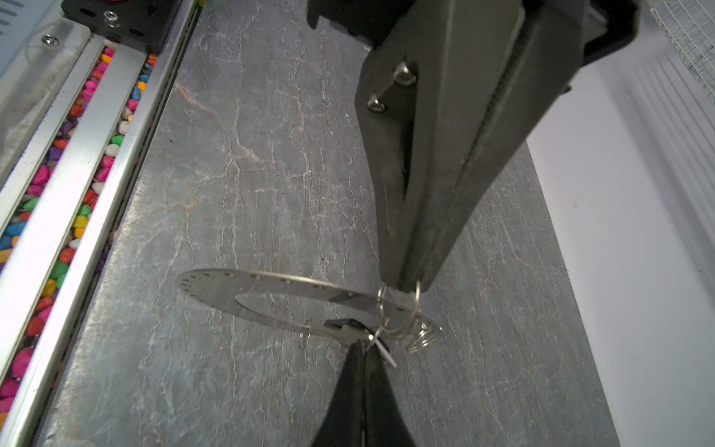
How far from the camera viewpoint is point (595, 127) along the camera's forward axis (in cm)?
55.2

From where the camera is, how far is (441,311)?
32.2 cm

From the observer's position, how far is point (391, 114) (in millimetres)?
98

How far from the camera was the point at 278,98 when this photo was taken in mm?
309

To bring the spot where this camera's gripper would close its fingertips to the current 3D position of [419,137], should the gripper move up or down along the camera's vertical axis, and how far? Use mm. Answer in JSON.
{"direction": "up", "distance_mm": 71}

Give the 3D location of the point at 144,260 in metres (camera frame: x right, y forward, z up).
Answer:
(-0.169, 0.196, -0.033)

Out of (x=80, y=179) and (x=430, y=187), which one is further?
(x=80, y=179)

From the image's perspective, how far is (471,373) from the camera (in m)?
0.312

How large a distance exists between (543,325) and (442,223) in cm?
47.3

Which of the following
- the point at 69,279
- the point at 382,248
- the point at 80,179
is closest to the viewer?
the point at 382,248

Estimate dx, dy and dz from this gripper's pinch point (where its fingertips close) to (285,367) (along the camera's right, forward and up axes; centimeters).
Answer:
(-6.5, 12.3, -7.4)

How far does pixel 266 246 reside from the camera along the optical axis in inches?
9.59

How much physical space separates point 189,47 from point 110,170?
0.508 feet

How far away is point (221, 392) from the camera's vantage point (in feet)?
0.629

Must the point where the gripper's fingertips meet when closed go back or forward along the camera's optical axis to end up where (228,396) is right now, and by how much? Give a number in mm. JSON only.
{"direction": "forward", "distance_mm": 98}

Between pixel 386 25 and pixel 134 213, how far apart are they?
23.3cm

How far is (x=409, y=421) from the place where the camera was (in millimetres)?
254

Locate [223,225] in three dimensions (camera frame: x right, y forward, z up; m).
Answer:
(-0.127, 0.232, -0.009)

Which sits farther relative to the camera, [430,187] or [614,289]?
[614,289]

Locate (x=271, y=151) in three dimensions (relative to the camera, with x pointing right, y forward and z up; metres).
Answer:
(-0.100, 0.281, 0.066)

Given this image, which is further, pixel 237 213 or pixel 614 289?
pixel 614 289

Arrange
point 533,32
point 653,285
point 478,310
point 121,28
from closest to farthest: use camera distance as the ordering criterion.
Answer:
point 533,32
point 121,28
point 478,310
point 653,285

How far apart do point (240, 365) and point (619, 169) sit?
0.718m

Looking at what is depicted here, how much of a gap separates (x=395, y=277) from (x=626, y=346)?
62.7cm

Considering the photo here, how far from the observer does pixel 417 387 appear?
0.271 meters

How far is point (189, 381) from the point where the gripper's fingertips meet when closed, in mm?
168

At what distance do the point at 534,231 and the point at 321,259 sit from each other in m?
0.461
